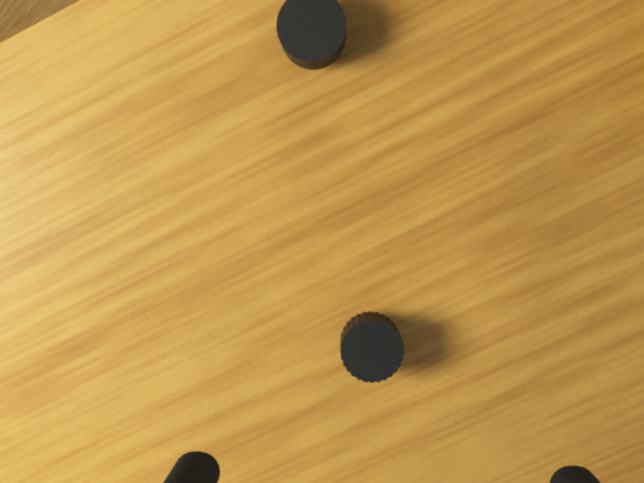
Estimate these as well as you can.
camera depth of the surface at 216,147 (millimetres): 246
camera depth of the surface at 591,433 (millimetres): 252
camera depth of the cap at pixel 371,347 (millimetres): 234
camera depth of the surface at 181,199 (millimetres): 249
camera depth of the surface at 126,90 (millimetres): 245
camera depth of the surface at 526,148 (millimetres): 242
